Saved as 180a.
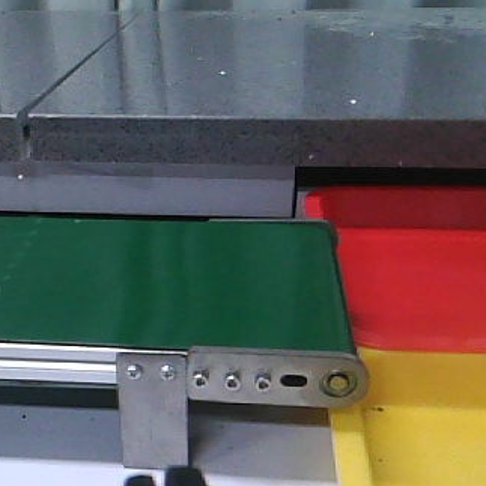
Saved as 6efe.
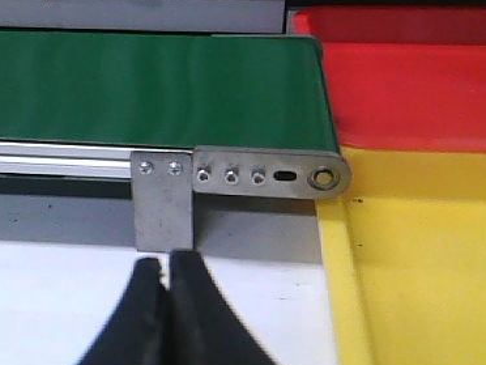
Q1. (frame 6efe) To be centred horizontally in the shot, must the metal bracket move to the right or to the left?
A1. Right

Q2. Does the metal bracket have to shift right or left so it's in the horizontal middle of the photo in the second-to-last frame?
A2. Right

